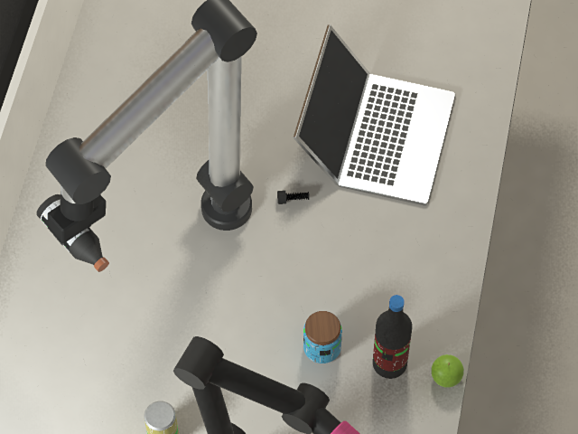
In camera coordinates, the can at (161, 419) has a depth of 11.4 ft.
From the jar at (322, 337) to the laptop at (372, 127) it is 2.0 ft.
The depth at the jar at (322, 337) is 11.8 ft.
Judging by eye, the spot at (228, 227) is 12.5 ft from the camera.
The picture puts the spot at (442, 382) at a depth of 11.8 ft.
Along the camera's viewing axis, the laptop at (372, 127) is 13.0 ft out.
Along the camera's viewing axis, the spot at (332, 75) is 12.8 ft out.
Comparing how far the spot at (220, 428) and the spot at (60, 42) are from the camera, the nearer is the spot at (220, 428).
